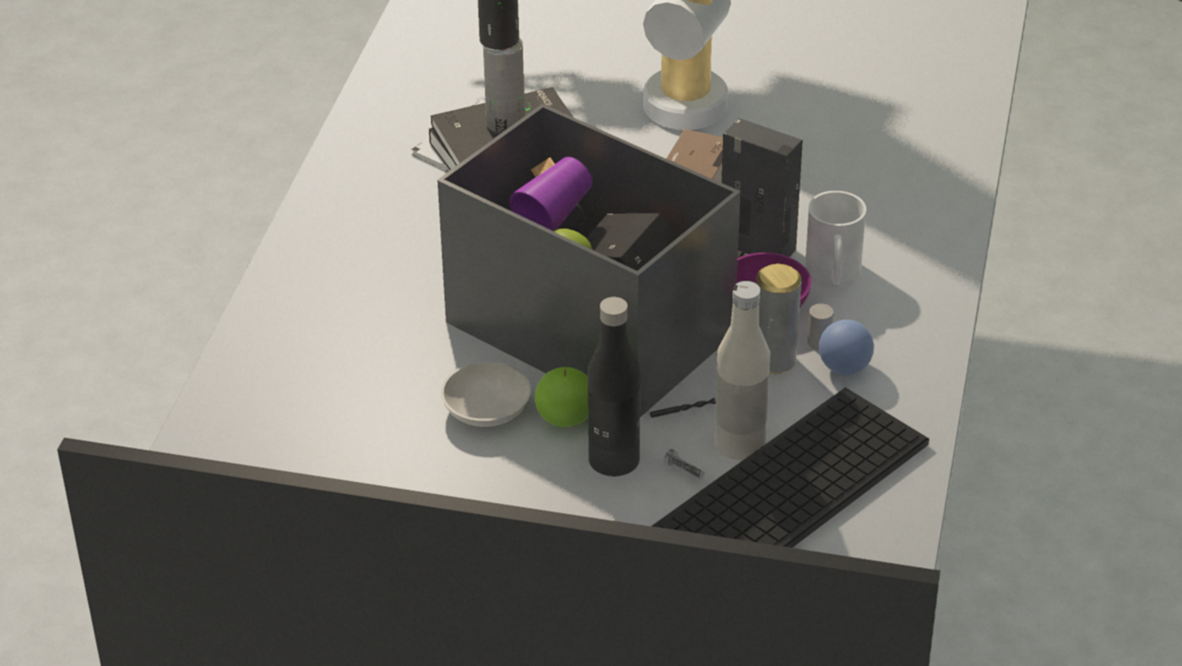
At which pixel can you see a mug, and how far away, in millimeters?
(835, 238), 3028 millimeters

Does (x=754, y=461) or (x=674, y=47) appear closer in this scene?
(x=754, y=461)

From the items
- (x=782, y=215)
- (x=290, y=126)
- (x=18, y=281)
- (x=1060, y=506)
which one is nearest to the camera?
(x=782, y=215)

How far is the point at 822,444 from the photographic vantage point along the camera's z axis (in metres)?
2.841

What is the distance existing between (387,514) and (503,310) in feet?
1.501

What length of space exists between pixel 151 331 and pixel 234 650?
1717 mm

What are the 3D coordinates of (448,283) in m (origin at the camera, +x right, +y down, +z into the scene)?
(-0.175, -0.061, 2.996)

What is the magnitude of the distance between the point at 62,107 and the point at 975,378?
1.944 m

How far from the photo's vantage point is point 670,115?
131.47 inches

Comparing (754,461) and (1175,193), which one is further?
(1175,193)

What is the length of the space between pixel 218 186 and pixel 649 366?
205.0 centimetres

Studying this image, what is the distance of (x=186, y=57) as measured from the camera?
508.2 cm

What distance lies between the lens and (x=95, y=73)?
16.524 feet

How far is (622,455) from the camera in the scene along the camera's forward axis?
2807mm

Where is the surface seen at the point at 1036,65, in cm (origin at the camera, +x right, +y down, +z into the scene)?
(91.9, -55.2, 503.2)

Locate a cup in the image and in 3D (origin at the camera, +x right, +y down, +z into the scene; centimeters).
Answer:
(552, 193), at (-4.6, -16.5, 289.3)

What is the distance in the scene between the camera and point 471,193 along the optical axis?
288.1cm

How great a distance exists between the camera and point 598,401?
9.054 ft

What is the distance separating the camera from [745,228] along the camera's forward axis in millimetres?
3120
